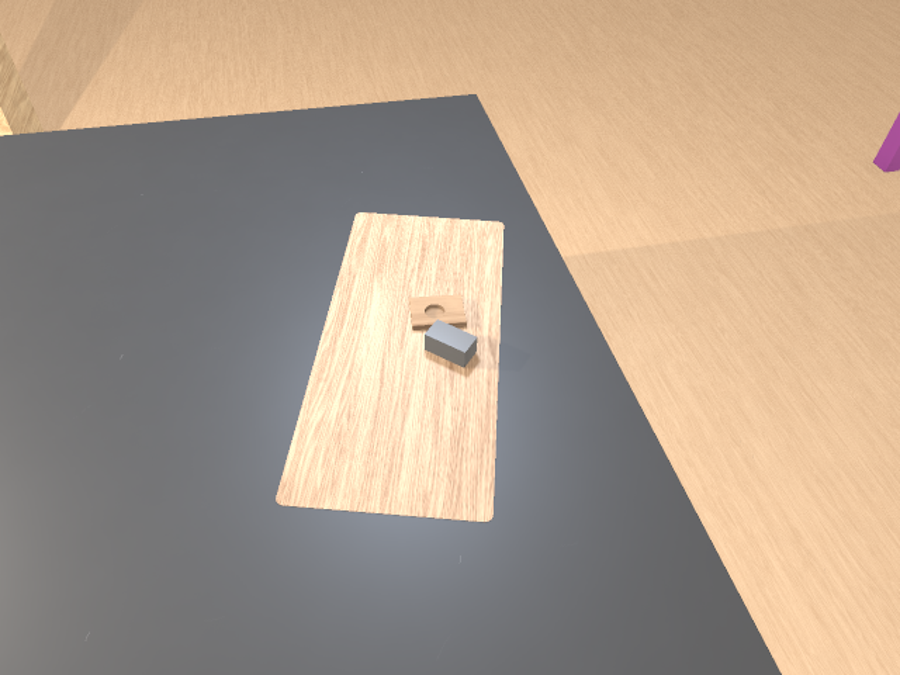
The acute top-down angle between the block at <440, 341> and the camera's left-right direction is 31°.
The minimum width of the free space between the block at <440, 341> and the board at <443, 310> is 1.1 centimetres.
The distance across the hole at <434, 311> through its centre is 2.8 centimetres.
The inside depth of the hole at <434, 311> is 0.7 centimetres.
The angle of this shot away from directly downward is 44°.
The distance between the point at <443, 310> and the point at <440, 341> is 8.6 centimetres.
